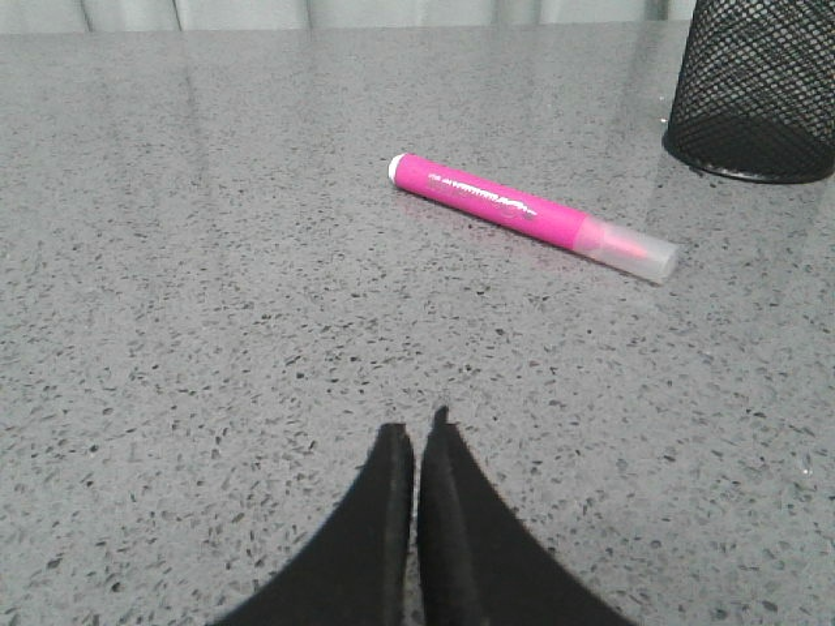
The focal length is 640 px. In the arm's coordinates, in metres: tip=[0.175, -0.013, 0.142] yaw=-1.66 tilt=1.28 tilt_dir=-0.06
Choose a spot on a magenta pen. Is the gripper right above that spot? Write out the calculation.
Magenta pen: at (529, 215)
Spot straight below the gripper: (426, 590)
Offset right in the picture ≈ 0.043 m
Offset up in the picture ≈ 0.150 m
Picture right, in the arm's axes = (cos(yaw), sin(yaw)) = (cos(-1.66), sin(-1.66)) = (-0.089, -0.996)
Picture up, in the arm's axes = (-sin(yaw), cos(yaw)) = (0.996, -0.089)
Move = offset right × picture right + offset up × picture up = 0.043 × (-0.089, -0.996) + 0.150 × (0.996, -0.089) = (0.146, -0.056) m
Target = tip + move = (0.175, -0.013) + (0.146, -0.056) = (0.321, -0.069) m
Distance to move = √(0.146² + (-0.056)²) = 0.156 m
Lined up (within 0.02 m)? 0.156 ≥ 0.02, so no
